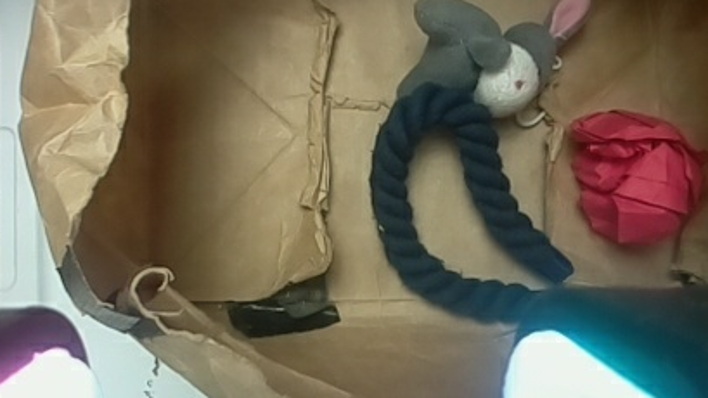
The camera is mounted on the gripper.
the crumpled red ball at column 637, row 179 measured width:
5 cm
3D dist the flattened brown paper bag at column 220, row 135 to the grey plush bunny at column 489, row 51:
13 cm
